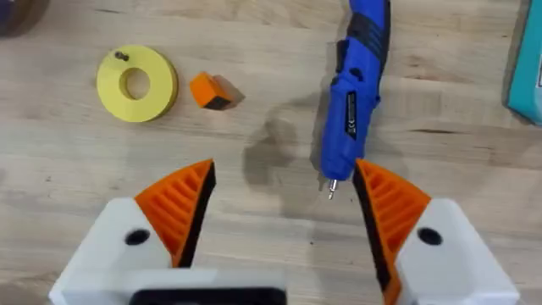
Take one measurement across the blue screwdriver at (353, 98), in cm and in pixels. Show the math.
True size ~ 5.4 cm
Edges: (328, 94), (378, 102)
Size in the image = sqrt((378 - 328)**2 + (102 - 94)**2) = 51 px
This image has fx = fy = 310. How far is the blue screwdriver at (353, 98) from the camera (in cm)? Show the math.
Depth = focal length * true size / size in the image = 310 * 5.4 / 51 = 32.8 cm
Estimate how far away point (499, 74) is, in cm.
36.2
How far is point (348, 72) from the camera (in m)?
0.330
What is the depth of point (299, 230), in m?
0.385
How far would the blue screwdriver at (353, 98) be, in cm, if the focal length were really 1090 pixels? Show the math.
Depth = focal length * true size / size in the image = 1090 * 5.4 / 51 = 115.4 cm
